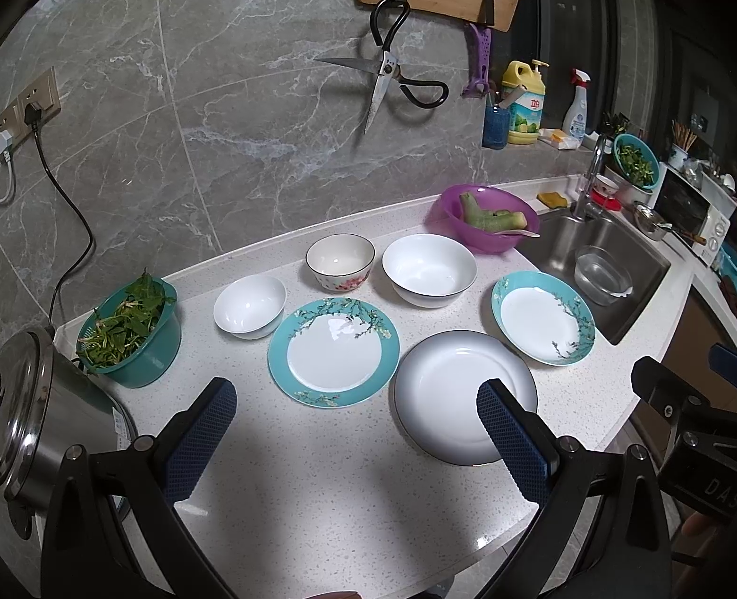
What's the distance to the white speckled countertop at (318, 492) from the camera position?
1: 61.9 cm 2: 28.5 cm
2
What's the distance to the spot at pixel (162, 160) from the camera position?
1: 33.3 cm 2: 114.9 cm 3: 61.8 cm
1
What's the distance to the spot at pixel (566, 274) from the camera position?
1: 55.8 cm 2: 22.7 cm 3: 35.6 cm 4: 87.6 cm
4
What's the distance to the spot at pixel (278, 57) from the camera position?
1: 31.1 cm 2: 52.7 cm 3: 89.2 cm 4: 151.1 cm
1
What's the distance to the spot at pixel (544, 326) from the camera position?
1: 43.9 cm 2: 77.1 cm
1
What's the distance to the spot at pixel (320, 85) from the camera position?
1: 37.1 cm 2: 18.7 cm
1
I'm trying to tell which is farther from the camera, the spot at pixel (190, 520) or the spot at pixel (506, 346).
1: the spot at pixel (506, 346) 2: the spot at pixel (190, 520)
1
